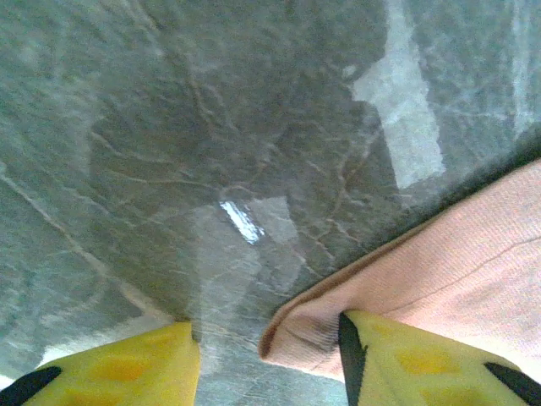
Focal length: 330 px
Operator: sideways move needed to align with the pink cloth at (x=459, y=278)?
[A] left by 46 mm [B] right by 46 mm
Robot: [B]
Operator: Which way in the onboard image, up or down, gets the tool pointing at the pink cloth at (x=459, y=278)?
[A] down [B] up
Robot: [B]
